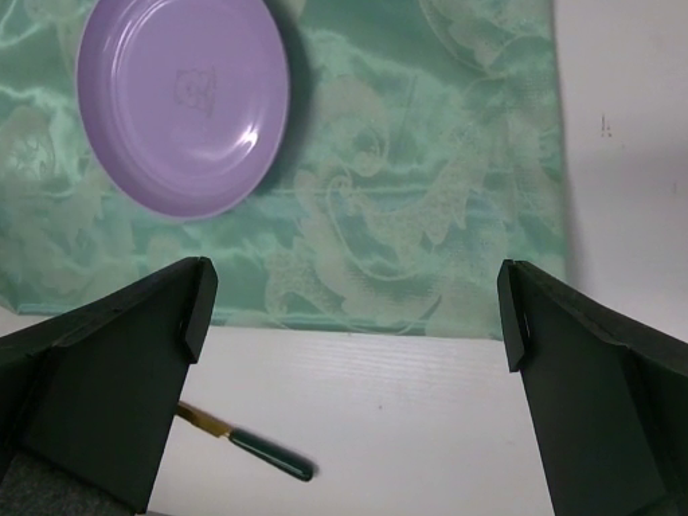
**Question:** Relative to my fingertips, how far to the side is the dark green handle at (296,465)?
A. left: 59 mm
B. right: 59 mm
**Answer:** A

**Question:** Relative to my fingertips, how far to the side is the cloth at (414,176)?
A. right: 32 mm
B. left: 32 mm
**Answer:** A

**Question:** Tool tip moves 20 mm along its heading. Still short of the dark green handle at (296,465) afterwards?
A. Yes
B. No
**Answer:** A

**Question:** how far till the fingertips are even with the cloth at (414,176)
A. 466 mm
B. 277 mm
C. 165 mm
D. 784 mm
**Answer:** C

